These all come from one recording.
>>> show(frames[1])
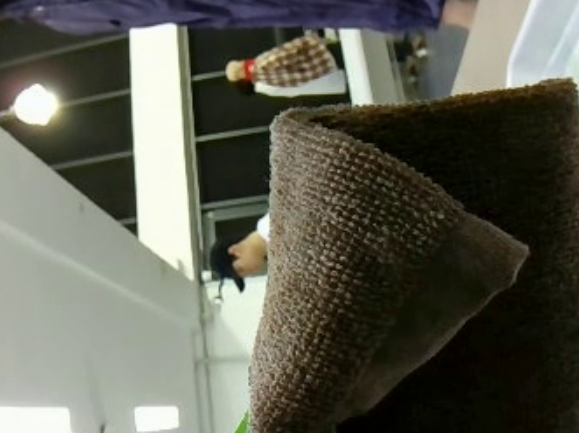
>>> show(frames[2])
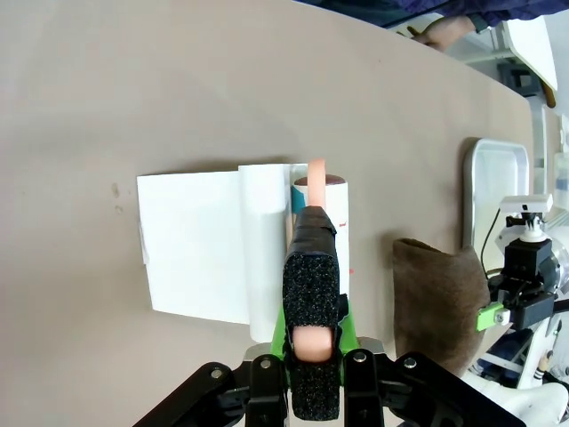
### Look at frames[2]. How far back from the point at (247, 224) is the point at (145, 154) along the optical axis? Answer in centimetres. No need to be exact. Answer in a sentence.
The additional distance from the camera to the point at (145, 154), beyond the point at (247, 224), is 4 centimetres.

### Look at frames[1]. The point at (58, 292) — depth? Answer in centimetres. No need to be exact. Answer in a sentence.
The camera is separated from the point at (58, 292) by 344 centimetres.

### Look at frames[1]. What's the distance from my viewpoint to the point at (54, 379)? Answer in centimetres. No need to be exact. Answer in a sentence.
The estimated depth of the point at (54, 379) from the camera is 319 centimetres.

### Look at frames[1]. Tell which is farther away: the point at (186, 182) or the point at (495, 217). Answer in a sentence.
Comparing the point at (495, 217) and the point at (186, 182), the more distant object is the point at (186, 182).

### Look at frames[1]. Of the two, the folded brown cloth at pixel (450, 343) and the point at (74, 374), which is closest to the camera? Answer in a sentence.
Of the folded brown cloth at pixel (450, 343) and the point at (74, 374), the one in front from the camera's view is the folded brown cloth at pixel (450, 343).

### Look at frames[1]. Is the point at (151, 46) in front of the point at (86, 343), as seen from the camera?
no

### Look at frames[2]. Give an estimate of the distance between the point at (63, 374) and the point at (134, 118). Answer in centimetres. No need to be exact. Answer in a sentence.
Measured point to point, the point at (63, 374) and the point at (134, 118) are 21 centimetres apart.

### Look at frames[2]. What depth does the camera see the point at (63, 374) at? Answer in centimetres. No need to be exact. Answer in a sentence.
The z-distance from the camera to the point at (63, 374) is 19 centimetres.

